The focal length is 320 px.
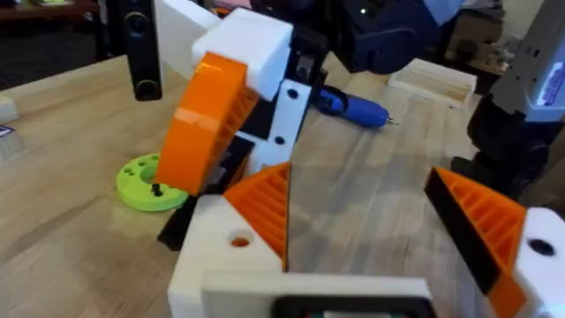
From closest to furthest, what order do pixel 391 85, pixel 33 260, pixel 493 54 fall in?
pixel 33 260 < pixel 391 85 < pixel 493 54

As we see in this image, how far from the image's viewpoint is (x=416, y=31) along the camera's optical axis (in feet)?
0.809

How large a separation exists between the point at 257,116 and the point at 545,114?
1.129 ft

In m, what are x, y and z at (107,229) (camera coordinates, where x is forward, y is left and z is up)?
(0.338, 0.182, -0.070)

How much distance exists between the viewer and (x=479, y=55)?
1.658m

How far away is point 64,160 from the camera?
0.411 meters

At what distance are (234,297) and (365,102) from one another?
0.549 meters

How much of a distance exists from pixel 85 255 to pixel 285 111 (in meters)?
0.250

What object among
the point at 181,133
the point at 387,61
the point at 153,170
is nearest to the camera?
the point at 181,133

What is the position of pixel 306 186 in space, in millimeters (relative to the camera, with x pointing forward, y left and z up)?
(440, -37, -34)

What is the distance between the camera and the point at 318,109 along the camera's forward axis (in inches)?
25.03

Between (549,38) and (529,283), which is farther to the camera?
(549,38)

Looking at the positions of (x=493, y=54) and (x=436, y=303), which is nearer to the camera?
(x=436, y=303)

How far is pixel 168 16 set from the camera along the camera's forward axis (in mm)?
253

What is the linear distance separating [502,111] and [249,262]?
412 mm

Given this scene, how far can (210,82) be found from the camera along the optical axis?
13.0 centimetres

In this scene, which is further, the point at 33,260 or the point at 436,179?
the point at 33,260

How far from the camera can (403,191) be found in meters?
0.465

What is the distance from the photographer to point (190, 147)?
0.419 feet

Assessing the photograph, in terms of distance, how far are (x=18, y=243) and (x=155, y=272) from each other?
0.137 metres

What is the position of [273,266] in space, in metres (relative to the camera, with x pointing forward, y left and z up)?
(0.103, 0.002, -0.033)

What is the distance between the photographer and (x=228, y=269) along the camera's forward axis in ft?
0.327

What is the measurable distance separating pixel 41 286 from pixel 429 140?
0.600 metres
